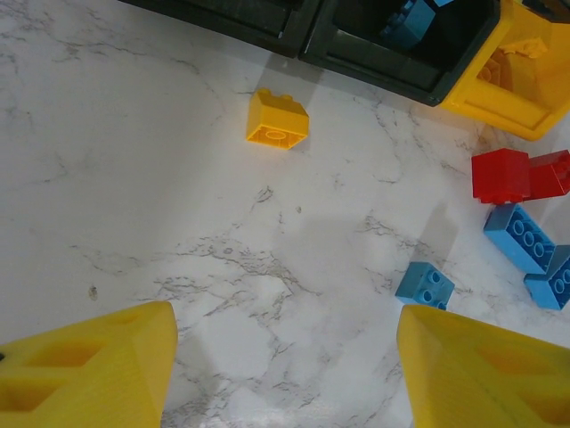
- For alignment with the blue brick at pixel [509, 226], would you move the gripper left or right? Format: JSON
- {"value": "right"}
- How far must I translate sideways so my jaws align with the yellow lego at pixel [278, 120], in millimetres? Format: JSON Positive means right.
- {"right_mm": -7}
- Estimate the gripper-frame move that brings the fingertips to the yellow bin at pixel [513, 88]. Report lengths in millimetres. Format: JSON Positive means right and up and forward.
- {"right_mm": 190, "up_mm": 20, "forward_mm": 242}
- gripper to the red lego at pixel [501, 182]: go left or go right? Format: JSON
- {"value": "right"}
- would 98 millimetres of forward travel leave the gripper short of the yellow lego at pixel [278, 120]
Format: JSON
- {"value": true}
